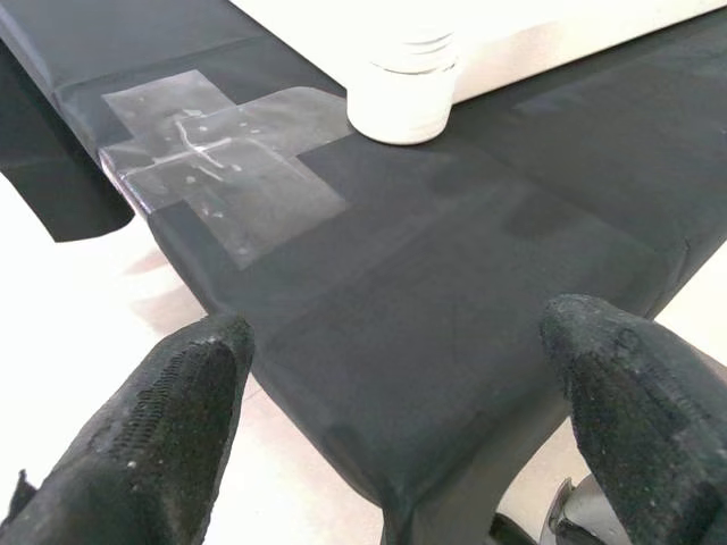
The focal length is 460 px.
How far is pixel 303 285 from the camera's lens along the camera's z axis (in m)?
0.178

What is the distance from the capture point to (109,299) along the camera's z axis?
1.084m

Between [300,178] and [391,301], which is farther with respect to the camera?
[300,178]

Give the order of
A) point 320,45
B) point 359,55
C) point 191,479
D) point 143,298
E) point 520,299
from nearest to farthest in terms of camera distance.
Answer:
1. point 191,479
2. point 520,299
3. point 359,55
4. point 320,45
5. point 143,298

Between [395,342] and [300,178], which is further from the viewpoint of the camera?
[300,178]

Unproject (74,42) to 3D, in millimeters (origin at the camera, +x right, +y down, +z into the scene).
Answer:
(-196, -154, 308)

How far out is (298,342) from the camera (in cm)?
16.1

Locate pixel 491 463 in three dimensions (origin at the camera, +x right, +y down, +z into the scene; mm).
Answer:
(41, 63, 149)

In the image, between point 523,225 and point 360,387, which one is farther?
point 523,225

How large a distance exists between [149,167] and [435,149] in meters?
0.143

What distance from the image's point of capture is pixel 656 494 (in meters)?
0.064

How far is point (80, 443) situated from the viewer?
0.061 meters

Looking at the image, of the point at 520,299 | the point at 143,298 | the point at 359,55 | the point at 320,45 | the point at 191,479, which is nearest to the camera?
the point at 191,479

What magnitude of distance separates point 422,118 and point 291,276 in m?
0.110

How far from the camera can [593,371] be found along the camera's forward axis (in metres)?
0.078

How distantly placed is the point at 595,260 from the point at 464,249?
57 mm

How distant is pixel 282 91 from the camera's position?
27.3cm

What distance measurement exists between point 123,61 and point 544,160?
0.867 feet

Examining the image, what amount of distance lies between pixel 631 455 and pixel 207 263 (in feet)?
0.514

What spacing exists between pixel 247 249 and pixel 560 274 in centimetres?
12.9

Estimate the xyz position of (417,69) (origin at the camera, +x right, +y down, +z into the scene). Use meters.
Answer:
(0.024, -0.092, 0.210)

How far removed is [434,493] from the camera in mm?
134

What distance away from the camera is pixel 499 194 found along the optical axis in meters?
0.220
